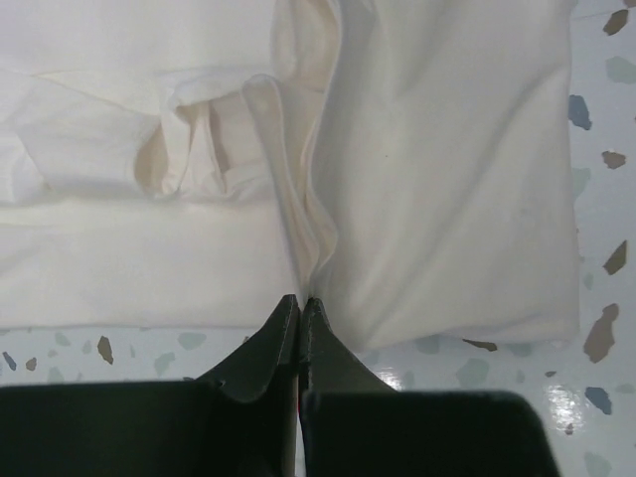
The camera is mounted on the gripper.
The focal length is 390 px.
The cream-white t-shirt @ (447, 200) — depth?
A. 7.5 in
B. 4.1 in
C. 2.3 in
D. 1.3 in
A.

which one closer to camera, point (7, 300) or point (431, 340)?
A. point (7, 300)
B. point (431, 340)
B.

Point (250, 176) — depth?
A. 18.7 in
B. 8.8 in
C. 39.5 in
B.

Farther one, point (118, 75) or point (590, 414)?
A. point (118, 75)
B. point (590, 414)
A.

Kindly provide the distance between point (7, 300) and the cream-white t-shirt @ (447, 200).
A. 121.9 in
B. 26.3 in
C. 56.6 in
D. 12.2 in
D.

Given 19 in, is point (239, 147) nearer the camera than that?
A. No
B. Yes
B.

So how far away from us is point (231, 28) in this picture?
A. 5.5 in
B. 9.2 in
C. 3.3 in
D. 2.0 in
B.

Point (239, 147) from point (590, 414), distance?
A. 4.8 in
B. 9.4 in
B.

